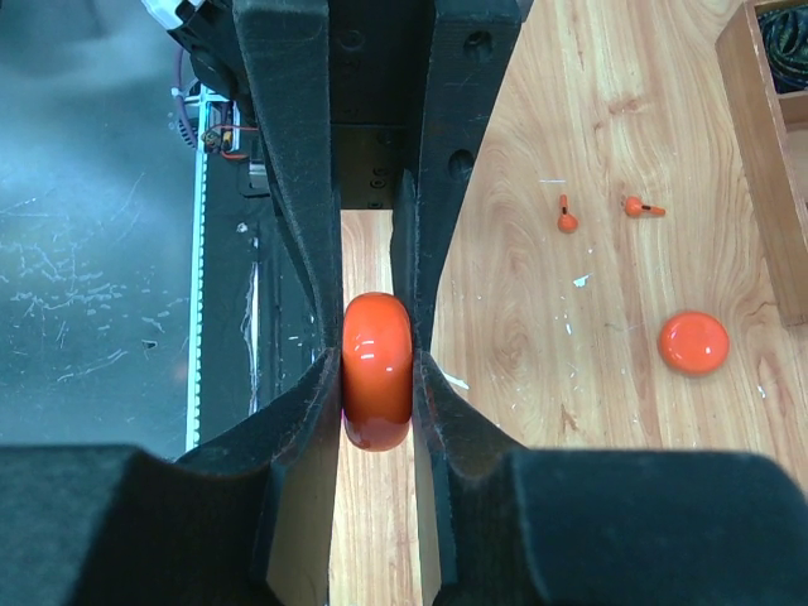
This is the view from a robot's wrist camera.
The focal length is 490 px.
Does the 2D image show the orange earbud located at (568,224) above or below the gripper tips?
above
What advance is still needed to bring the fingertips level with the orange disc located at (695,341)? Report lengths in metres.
about 0.137 metres
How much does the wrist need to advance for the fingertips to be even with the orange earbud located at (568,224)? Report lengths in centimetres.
about 23.9 centimetres
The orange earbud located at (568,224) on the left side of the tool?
no
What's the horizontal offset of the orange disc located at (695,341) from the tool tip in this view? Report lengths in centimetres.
right: 23.3 centimetres
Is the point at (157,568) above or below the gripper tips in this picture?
below
